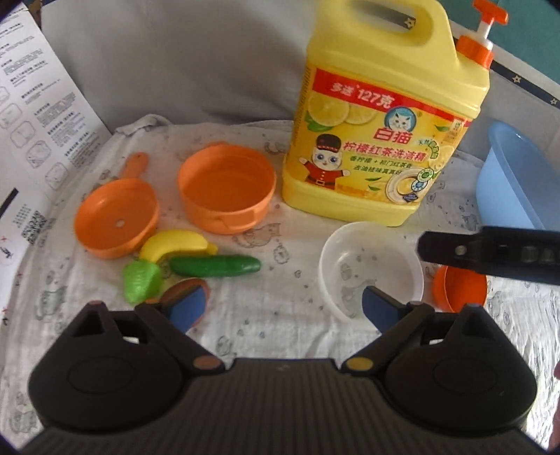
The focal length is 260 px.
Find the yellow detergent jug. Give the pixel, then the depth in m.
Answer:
(382,116), 0.169 m

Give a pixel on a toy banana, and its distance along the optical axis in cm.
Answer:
(175,245), 20.1 cm

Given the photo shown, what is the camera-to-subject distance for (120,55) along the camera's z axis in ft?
0.90

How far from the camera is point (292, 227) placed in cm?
25.1

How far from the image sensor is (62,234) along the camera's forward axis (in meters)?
0.21

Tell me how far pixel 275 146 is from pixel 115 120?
304 millimetres

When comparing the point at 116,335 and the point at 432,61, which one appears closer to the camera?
the point at 116,335

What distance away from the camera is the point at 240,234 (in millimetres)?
235

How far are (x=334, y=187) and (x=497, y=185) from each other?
0.759 feet

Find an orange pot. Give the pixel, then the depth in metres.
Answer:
[228, 187], 0.259 metres

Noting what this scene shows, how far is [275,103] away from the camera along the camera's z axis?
33.1cm

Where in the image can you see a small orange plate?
(182, 286)

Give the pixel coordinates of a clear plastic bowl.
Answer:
(371,270)

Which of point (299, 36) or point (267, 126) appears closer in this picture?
point (299, 36)

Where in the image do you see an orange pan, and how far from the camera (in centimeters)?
(116, 217), 22.4 centimeters

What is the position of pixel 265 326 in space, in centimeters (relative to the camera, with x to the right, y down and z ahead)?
(-1.3, 7.9, 19.1)

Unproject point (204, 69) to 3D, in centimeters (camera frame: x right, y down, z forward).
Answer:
(-10.6, -21.1, 29.9)

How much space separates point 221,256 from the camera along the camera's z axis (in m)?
0.21

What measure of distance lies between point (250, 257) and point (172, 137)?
199 millimetres

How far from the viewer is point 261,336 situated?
0.19m

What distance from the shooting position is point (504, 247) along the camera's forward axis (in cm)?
8.3

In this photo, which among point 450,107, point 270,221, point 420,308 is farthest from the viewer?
point 270,221

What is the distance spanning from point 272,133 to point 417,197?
190mm
